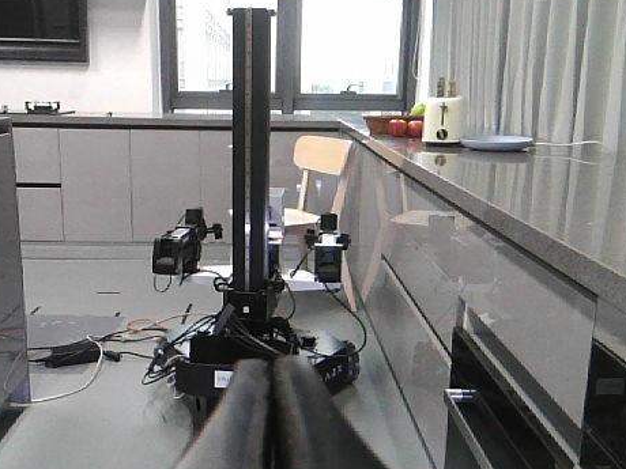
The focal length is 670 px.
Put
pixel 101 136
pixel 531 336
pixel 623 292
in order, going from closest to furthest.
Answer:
pixel 623 292
pixel 531 336
pixel 101 136

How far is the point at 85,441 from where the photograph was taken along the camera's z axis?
1907mm

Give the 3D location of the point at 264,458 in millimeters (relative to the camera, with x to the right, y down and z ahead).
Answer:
(-6, 29, 86)

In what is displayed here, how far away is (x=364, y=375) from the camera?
7.903 feet

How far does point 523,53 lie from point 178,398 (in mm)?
1943

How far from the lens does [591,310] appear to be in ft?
2.78

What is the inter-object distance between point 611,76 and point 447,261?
103.5 centimetres

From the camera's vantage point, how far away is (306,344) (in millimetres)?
2316

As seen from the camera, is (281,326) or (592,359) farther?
(281,326)

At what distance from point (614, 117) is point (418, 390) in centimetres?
103.9

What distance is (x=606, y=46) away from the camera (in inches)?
87.50

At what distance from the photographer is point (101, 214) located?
3959 mm

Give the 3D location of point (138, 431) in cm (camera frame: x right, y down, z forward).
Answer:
(-52.1, 58.8, 198.2)

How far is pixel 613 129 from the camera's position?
2.13 meters

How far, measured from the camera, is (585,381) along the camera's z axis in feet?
2.83

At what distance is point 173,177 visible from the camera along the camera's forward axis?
3899 millimetres

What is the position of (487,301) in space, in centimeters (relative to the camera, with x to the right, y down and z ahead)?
(31.8, 12.2, 125.9)

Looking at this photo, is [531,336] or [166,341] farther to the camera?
[166,341]

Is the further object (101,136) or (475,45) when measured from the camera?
(101,136)

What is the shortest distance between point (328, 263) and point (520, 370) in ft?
3.37

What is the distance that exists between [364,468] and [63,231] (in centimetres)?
419.3

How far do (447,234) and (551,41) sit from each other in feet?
4.51

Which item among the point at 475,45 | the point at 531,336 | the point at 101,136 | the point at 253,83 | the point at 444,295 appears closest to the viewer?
the point at 531,336
